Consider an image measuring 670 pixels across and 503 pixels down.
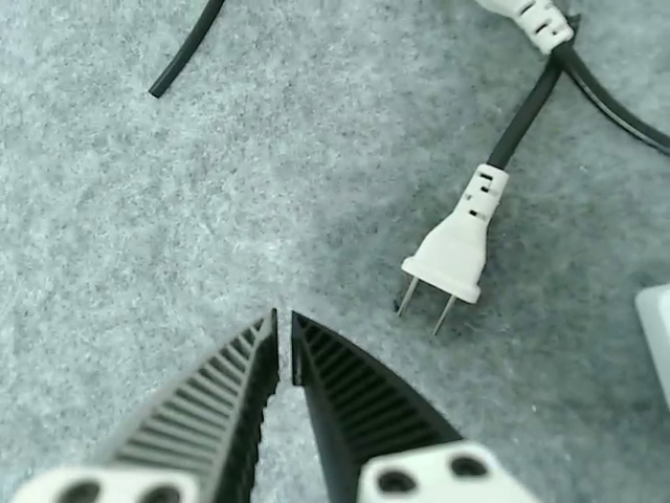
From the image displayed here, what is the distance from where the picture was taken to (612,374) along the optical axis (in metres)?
0.127

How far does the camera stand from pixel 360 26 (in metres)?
0.146

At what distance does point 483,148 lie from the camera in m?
0.137

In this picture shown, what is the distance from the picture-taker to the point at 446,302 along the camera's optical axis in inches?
5.49

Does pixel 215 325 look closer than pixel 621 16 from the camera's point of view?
No

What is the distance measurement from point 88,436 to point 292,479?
0.079 m

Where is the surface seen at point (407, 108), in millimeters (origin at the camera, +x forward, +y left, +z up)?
(143, -23, 42)

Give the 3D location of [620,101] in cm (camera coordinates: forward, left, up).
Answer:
(12.7, -7.7, 4.0)

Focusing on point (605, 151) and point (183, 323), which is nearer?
point (605, 151)

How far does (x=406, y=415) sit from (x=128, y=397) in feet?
0.399

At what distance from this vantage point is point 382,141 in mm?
145

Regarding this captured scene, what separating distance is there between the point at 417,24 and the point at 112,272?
0.132 meters

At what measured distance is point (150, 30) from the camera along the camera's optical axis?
6.64 inches

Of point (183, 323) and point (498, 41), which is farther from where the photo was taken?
point (183, 323)

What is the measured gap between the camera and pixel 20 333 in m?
0.181

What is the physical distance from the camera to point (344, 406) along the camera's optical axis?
0.296ft

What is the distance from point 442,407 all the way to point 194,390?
7.9cm

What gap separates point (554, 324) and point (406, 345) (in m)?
0.041

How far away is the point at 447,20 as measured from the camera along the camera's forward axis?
0.139 metres

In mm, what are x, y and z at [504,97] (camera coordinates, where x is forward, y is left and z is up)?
(135, -49, 43)

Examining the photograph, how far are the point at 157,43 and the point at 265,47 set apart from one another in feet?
0.138
